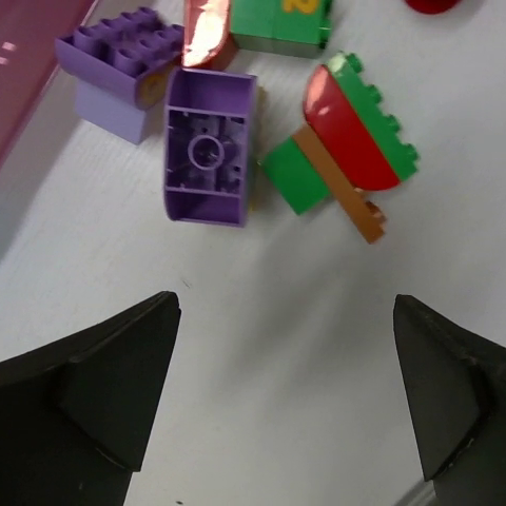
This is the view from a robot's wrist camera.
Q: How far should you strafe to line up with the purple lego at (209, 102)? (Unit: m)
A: Maybe 0.032 m left.
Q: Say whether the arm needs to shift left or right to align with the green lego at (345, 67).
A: Right, I think.
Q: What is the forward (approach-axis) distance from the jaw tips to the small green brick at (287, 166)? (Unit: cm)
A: 7.1 cm or so.
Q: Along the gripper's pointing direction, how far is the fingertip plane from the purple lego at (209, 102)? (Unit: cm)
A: 7.5 cm more.
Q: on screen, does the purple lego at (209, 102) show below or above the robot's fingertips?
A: In the picture, the purple lego at (209, 102) is above the robot's fingertips.
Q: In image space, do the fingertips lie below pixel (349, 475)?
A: No.
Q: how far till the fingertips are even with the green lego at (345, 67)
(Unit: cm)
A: It's 9.5 cm.
